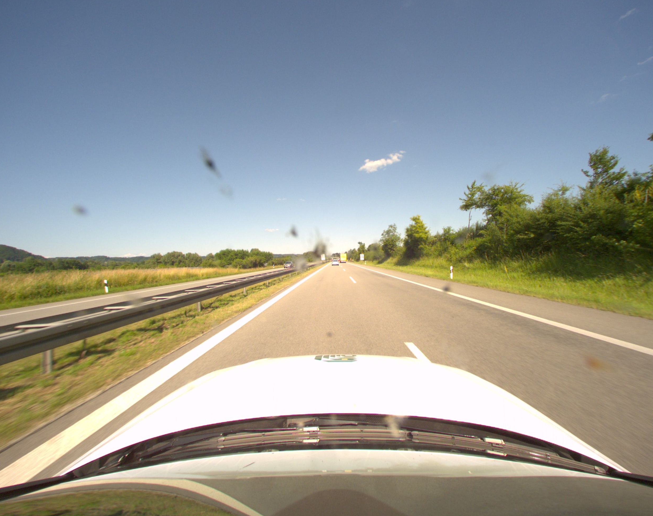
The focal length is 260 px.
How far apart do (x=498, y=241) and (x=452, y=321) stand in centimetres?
1725

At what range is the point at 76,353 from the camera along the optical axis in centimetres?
434

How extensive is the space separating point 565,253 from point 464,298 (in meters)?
8.57

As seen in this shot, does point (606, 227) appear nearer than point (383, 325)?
No

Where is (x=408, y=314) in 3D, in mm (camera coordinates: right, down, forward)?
(2178, 1488, 6763)

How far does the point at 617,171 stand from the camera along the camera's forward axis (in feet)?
50.8

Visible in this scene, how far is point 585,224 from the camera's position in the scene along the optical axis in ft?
39.4

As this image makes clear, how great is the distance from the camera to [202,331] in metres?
5.63

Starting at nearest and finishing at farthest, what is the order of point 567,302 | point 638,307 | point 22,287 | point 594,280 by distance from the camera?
point 638,307 → point 567,302 → point 594,280 → point 22,287

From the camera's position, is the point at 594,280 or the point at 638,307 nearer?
the point at 638,307

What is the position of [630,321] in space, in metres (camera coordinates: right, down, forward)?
(6.93, 1.42, 5.67)

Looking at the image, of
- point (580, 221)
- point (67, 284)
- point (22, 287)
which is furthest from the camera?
point (67, 284)

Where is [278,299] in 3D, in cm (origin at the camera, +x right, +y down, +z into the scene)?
(-183, 160, 994)

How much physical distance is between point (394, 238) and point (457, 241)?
27.5 metres

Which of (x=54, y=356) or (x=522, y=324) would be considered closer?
(x=54, y=356)

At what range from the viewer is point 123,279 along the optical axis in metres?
24.2

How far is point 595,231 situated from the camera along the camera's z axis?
1109cm

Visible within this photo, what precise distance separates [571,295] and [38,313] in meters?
20.0

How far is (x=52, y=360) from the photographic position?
3714 mm

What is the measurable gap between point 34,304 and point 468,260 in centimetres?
2916

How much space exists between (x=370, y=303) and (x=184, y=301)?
5508 millimetres

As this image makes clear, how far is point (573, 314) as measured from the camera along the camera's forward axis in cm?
633

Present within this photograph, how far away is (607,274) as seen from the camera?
33.4ft
